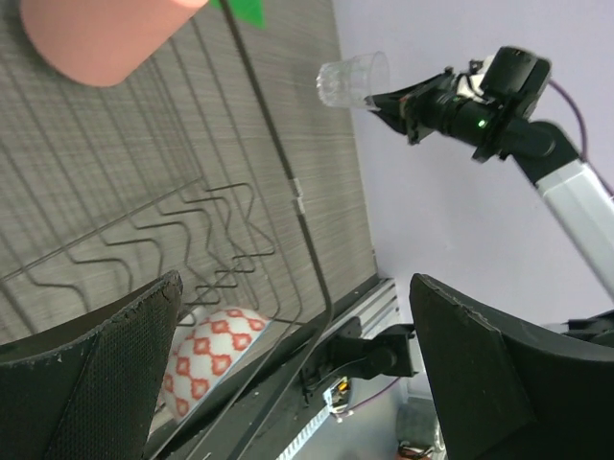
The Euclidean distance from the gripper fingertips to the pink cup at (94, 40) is 24 cm.
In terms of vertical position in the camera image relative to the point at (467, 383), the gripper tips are further up.
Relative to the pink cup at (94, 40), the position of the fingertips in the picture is lower.
